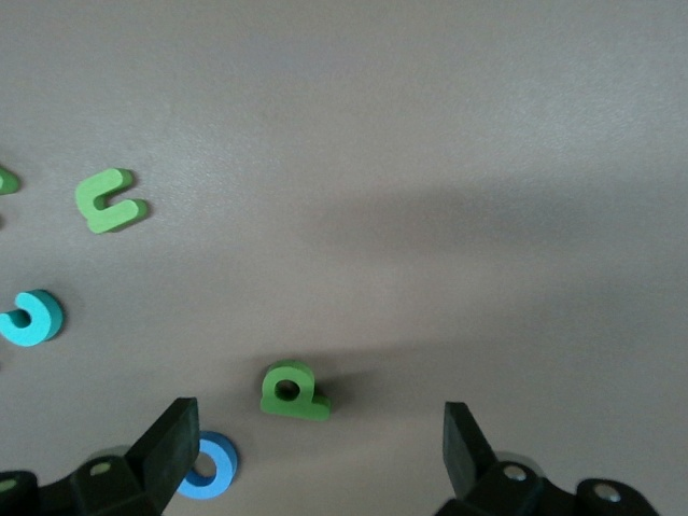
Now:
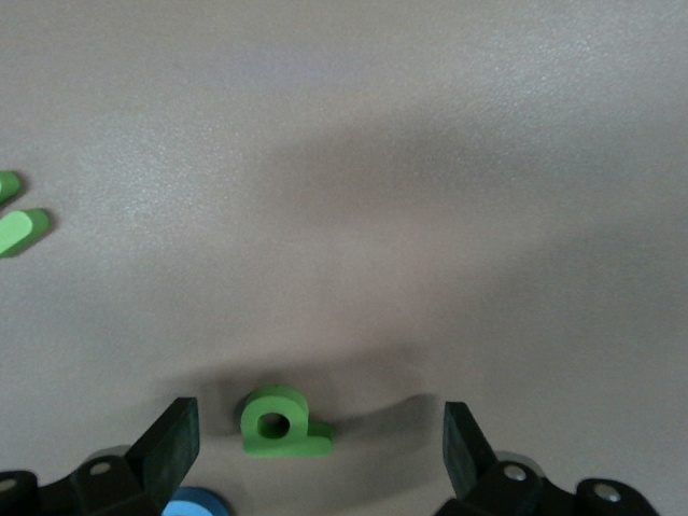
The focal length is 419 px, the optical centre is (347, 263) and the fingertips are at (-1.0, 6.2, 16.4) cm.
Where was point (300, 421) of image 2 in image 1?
[308, 389]
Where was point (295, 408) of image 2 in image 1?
[305, 379]
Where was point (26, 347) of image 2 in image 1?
[108, 302]
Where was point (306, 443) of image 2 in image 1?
[309, 408]
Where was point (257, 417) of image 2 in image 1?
[276, 382]
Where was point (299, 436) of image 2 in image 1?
[305, 402]
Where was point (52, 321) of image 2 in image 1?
[132, 285]
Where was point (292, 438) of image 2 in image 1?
[299, 403]
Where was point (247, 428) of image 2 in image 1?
[266, 389]
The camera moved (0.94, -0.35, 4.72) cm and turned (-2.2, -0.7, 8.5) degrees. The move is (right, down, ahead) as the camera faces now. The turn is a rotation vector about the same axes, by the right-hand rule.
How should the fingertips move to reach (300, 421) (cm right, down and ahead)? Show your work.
In image 1: (308, 389)
Lens distortion: small
With the camera's turn undone = (308, 389) rotated by (2.2, 0.7, -8.5) degrees = (331, 376)
Disparity in y = 376 - 421 = -45 px
Pixels from centre = 376 - 263 = 113 px
Depth = (focal length * move down - pixels from centre * move ahead) / disparity = (419 * (-0.35) - 113 * 4.72) / (-45) = (-146.65 - 533.36) / (-45) = -680.01 / (-45) = 15.1 cm
Right of the camera = (x - centre x) * depth / focal length = (300 - 347) * 15.1 / 419 = -1.7 cm
Down from the camera = (y - centre y) * depth / focal length = (421 - 263) * 15.1 / 419 = 5.7 cm
Offset = (right, down, depth) - fingertips = (-1.7, 5.7, 15.1) - (-1.0, 6.2, 16.4) = (-0.7, -0.5, -1.3) cm
Between the fingers? yes
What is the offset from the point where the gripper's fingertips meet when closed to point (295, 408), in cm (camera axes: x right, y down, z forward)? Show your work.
In image 1: (305, 379)
Lens distortion: small
With the camera's turn undone = (305, 379) rotated by (2.2, 0.7, -8.5) degrees = (327, 366)
Disparity in y = 366 - 408 = -42 px
Pixels from centre = 366 - 263 = 103 px
Depth = (focal length * move down - pixels from centre * move ahead) / disparity = (419 * (-0.35) - 103 * 4.72) / (-42) = (-146.65 - 486.16) / (-42) = -632.81 / (-42) = 15.1 cm
Right of the camera = (x - centre x) * depth / focal length = (295 - 347) * 15.1 / 419 = -1.9 cm
Down from the camera = (y - centre y) * depth / focal length = (408 - 263) * 15.1 / 419 = 5.2 cm
Offset = (right, down, depth) - fingertips = (-1.9, 5.2, 15.1) - (-1.0, 6.2, 16.4) = (-0.9, -1.0, -1.3) cm
Between the fingers? maybe
